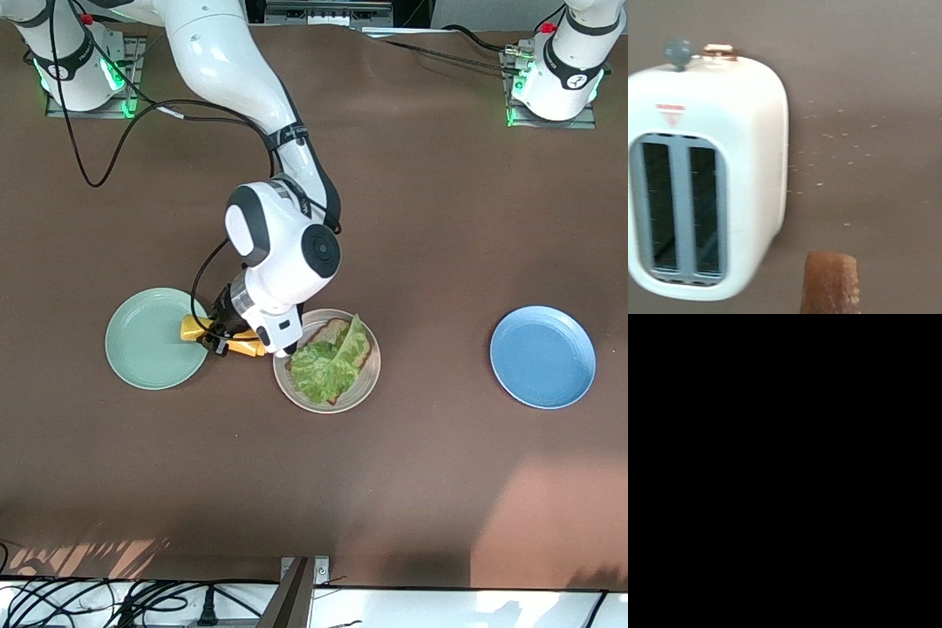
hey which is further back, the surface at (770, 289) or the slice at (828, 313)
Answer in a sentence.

In terms of distance to the camera, between the surface at (770, 289) and the slice at (828, 313) the larger belongs to the surface at (770, 289).

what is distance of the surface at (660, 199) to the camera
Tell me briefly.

The depth of the surface at (660, 199) is 42.9 cm.

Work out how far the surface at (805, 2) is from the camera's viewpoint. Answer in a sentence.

The camera's distance to the surface at (805, 2) comes out to 51.1 cm.

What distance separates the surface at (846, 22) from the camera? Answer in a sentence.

The surface at (846, 22) has a depth from the camera of 50.9 cm.

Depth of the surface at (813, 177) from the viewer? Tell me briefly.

The depth of the surface at (813, 177) is 56.4 cm.

